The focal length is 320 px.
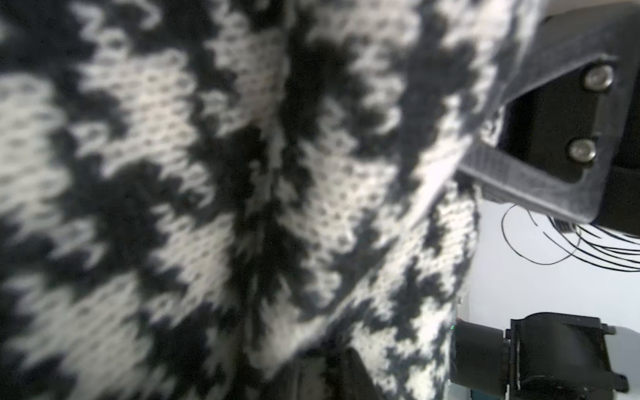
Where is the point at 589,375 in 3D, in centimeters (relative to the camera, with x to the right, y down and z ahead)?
(24.1, 14.6, 29.4)

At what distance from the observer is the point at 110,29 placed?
46mm

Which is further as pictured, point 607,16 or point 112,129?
point 607,16

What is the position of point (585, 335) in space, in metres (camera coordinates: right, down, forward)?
(0.261, 0.123, 0.321)

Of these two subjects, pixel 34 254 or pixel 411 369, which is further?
pixel 411 369

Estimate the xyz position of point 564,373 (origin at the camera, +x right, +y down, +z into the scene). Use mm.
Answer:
(225, 148, 301)

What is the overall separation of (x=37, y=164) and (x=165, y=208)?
0.068 ft

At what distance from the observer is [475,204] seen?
95 millimetres

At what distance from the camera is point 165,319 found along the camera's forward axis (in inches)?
2.71

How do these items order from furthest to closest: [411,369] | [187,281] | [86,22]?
[411,369]
[187,281]
[86,22]

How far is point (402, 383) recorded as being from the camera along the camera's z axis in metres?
0.093

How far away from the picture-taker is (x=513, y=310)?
65.8 centimetres

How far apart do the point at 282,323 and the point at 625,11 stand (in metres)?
0.136

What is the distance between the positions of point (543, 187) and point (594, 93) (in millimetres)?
31

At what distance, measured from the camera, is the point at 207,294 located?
77 millimetres

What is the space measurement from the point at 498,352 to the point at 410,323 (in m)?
0.333

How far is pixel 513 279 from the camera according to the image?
63.7 cm

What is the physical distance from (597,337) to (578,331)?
1.4 centimetres

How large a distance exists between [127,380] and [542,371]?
36.7 cm

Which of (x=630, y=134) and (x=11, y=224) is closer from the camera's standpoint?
(x=11, y=224)

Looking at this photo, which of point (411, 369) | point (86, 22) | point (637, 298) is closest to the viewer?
point (86, 22)

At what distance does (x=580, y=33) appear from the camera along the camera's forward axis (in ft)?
0.299

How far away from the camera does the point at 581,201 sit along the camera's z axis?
0.373 ft
